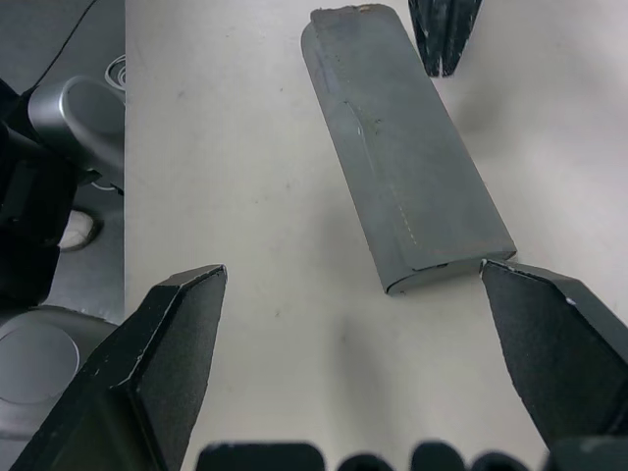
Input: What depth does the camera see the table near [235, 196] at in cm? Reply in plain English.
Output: Approximately 19.0 cm.
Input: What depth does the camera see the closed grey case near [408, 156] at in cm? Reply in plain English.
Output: Approximately 17.1 cm.
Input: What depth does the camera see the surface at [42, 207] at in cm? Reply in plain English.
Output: Approximately 31.2 cm.
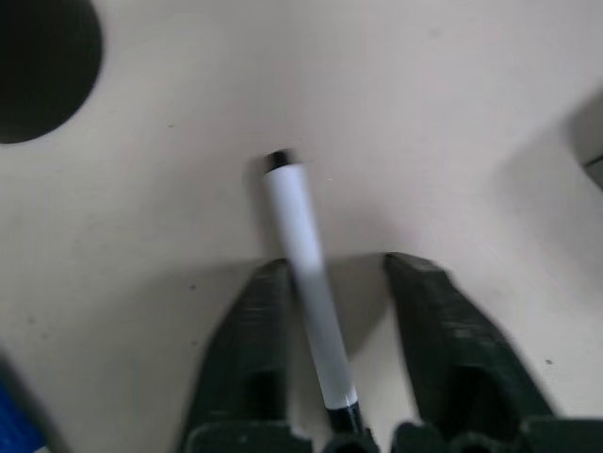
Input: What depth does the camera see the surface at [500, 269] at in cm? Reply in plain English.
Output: Approximately 10.8 cm.
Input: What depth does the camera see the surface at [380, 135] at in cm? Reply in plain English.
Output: Approximately 11.2 cm.
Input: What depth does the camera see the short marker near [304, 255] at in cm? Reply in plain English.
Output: Approximately 10.4 cm.
